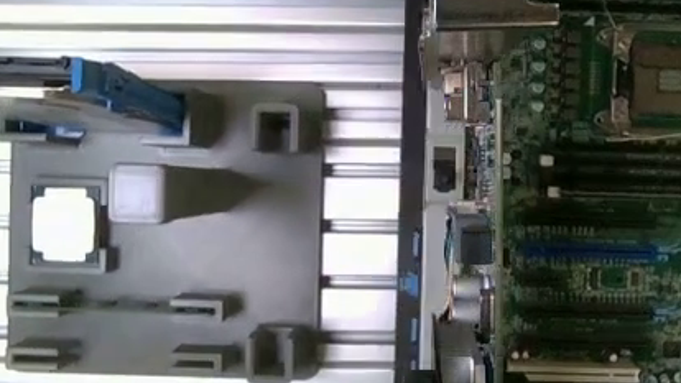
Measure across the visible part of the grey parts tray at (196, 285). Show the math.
Actual size ≈ 21.8 cm
Opposite edges: (10, 225), (319, 234)
Apparent size = sqrt((319 - 10)^2 + (234 - 225)^2) = 309 px
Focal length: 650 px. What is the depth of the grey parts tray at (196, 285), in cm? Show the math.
Depth = focal length * actual size / apparent size = 650 * 21.8 / 309 = 45.9 cm
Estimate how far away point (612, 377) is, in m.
0.424
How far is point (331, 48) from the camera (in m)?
0.458
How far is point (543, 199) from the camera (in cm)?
43.5
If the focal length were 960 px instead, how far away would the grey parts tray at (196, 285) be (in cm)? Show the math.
Depth = focal length * actual size / apparent size = 960 * 21.8 / 309 = 67.7 cm
